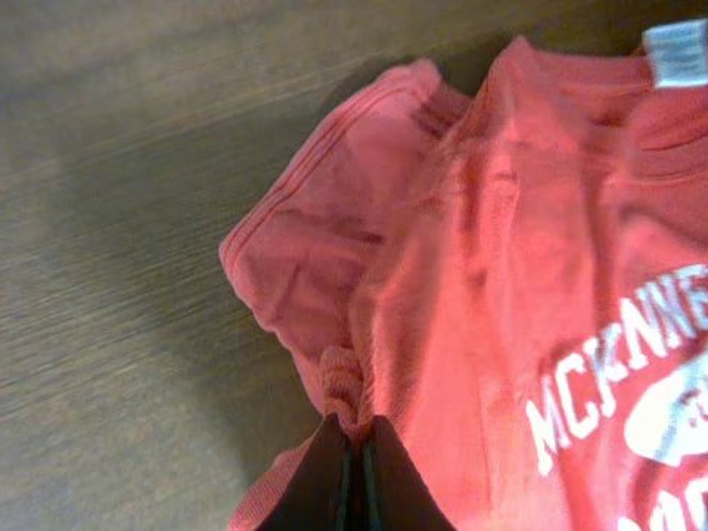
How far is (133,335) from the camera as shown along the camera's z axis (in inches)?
9.58

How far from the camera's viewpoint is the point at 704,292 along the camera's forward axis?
0.29 meters

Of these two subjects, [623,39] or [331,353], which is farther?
[623,39]

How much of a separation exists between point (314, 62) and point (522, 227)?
151 mm

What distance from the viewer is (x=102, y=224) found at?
246mm

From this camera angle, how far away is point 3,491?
0.23 metres

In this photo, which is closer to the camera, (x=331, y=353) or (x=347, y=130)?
(x=331, y=353)

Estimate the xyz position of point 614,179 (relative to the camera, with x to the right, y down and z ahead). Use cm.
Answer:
(15.6, -5.2, 28.4)

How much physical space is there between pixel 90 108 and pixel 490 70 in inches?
8.79

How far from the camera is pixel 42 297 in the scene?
0.779 feet

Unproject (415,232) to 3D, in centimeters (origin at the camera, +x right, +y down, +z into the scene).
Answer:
(3.1, -1.7, 24.3)

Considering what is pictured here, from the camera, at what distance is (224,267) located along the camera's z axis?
0.25 meters

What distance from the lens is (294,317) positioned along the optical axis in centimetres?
24.0

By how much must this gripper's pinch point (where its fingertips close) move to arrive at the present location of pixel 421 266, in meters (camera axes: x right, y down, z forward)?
(0.033, -0.034, 0.140)

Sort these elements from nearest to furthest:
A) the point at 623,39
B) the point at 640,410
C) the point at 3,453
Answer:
the point at 3,453
the point at 640,410
the point at 623,39

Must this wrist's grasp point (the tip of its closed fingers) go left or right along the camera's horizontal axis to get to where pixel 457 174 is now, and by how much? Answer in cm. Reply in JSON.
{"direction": "right", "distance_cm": 5.5}

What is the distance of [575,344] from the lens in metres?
0.27

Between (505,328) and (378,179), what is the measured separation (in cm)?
10.5

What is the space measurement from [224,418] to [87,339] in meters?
0.08

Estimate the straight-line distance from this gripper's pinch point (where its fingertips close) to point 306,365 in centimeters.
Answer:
14.5

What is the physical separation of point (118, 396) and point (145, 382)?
0.01m

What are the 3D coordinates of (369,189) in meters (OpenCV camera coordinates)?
(0.009, -0.041, 0.260)

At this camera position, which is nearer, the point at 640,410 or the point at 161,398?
the point at 161,398

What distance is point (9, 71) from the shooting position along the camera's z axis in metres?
0.24

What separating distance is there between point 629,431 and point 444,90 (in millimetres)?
222

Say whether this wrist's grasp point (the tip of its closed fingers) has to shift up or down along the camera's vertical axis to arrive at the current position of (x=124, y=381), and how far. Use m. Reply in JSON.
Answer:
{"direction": "down", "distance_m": 0.024}

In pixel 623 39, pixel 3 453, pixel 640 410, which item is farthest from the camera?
pixel 623 39
